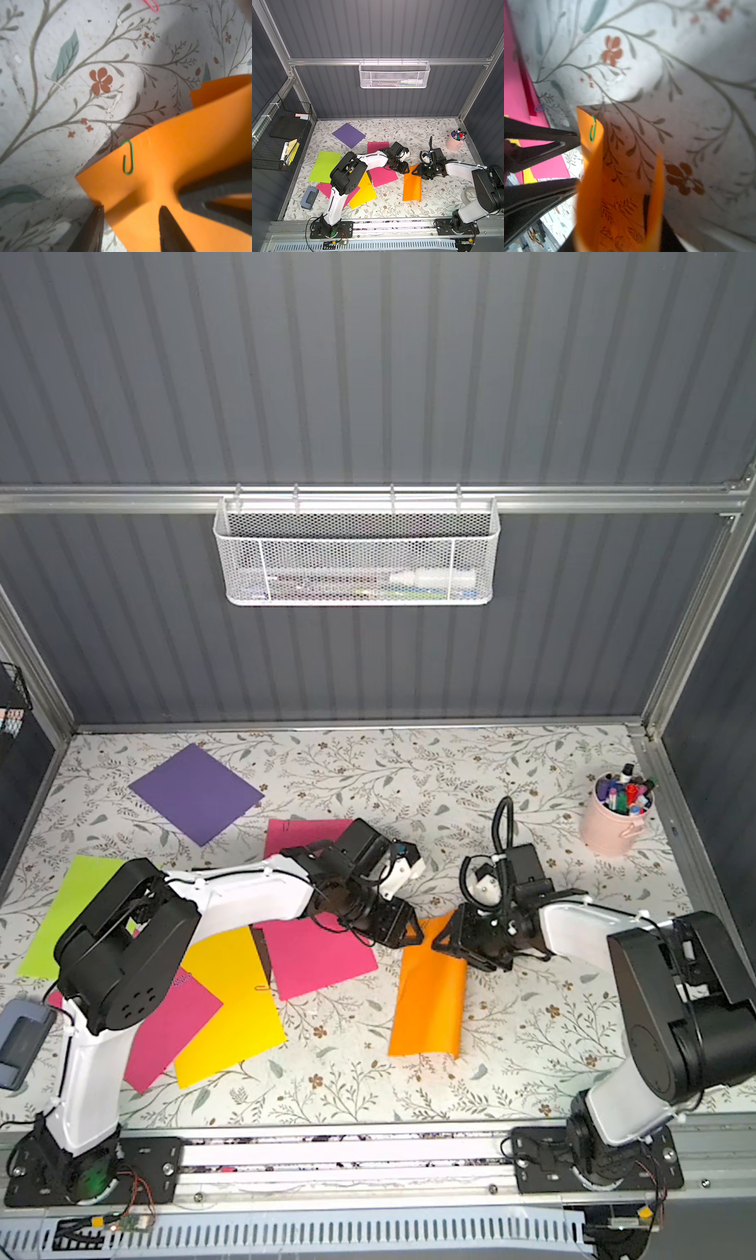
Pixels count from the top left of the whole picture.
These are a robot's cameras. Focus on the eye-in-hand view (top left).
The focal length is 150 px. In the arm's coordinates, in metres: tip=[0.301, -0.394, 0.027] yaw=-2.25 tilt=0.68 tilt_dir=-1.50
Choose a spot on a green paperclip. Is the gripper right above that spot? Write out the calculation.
Green paperclip: pixel (128, 157)
Spot straight below the gripper: (126, 210)
Gap right in the picture ≈ 0.001 m
Gap up in the picture ≈ 0.033 m
Picture right, in the arm's axes = (cos(yaw), sin(yaw)) = (cos(-2.25), sin(-2.25)) = (-0.628, -0.778)
Picture up, in the arm's axes = (-sin(yaw), cos(yaw)) = (0.778, -0.628)
Move = gap right × picture right + gap up × picture up = 0.001 × (-0.628, -0.778) + 0.033 × (0.778, -0.628) = (0.025, -0.022) m
New position = tip + move = (0.301, -0.394) + (0.025, -0.022) = (0.326, -0.416) m
Distance to move = √(0.025² + (-0.022)²) = 0.033 m
Lined up (within 0.02 m)? 0.033 ≥ 0.02, so no
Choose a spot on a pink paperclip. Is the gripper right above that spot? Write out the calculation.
Pink paperclip: pixel (150, 0)
Spot straight below the gripper: (126, 210)
Gap right in the picture ≈ 0.023 m
Gap up in the picture ≈ 0.136 m
Picture right, in the arm's axes = (cos(yaw), sin(yaw)) = (cos(-2.25), sin(-2.25)) = (-0.628, -0.778)
Picture up, in the arm's axes = (-sin(yaw), cos(yaw)) = (0.778, -0.628)
Move = gap right × picture right + gap up × picture up = 0.023 × (-0.628, -0.778) + 0.136 × (0.778, -0.628) = (0.091, -0.103) m
New position = tip + move = (0.301, -0.394) + (0.091, -0.103) = (0.392, -0.497) m
Distance to move = √(0.091² + (-0.103)²) = 0.137 m
Lined up (within 0.02 m)? 0.137 ≥ 0.02, so no
